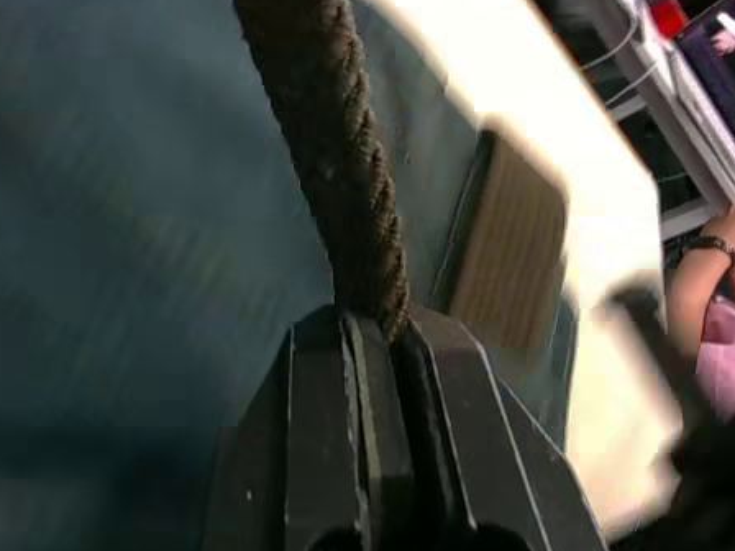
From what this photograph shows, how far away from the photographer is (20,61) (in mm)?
141

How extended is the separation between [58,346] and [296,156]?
0.074 meters

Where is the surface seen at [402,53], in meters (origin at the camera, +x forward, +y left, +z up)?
(0.294, -0.016, 0.100)

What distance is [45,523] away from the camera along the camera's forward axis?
0.353 ft

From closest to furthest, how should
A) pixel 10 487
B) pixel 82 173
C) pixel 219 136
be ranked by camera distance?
pixel 10 487, pixel 82 173, pixel 219 136

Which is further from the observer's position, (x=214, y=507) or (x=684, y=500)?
(x=684, y=500)

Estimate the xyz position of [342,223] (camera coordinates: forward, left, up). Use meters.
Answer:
(0.080, 0.003, 0.006)

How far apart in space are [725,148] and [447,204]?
0.948 meters

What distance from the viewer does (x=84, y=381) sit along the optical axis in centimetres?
12.3

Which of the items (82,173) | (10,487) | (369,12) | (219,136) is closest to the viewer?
(10,487)

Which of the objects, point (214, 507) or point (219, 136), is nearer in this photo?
point (214, 507)

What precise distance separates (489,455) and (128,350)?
0.093 m

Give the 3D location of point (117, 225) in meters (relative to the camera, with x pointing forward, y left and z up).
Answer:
(0.143, 0.056, 0.011)

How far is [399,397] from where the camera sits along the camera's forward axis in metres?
0.074

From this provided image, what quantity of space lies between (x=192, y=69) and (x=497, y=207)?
154 millimetres

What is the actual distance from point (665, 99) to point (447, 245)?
886mm

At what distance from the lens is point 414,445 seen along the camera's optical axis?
0.067m

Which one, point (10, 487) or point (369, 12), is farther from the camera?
point (369, 12)

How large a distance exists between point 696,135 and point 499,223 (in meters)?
0.874

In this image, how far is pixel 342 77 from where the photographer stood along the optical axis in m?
0.072

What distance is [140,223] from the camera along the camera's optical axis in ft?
0.484

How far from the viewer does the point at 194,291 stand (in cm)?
15.1

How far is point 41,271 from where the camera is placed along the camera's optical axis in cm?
12.6
